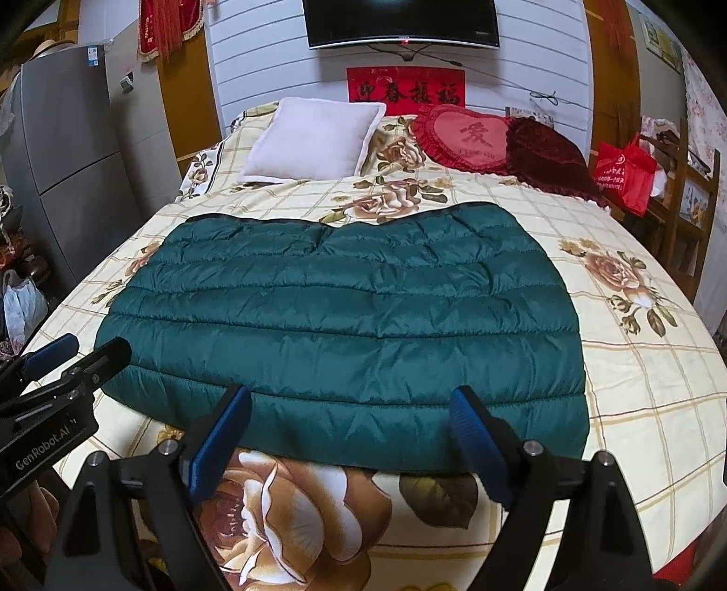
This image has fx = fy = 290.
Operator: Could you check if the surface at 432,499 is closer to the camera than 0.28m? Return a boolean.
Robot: true
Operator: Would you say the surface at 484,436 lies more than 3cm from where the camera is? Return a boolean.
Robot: true
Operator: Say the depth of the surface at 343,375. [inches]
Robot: It's about 6.2in away.
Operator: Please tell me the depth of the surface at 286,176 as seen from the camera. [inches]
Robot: Roughly 31.9in.
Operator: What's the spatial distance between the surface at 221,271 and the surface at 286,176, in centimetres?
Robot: Somewhere around 68.8cm.
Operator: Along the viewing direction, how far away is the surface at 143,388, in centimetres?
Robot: Depth: 17.2cm.
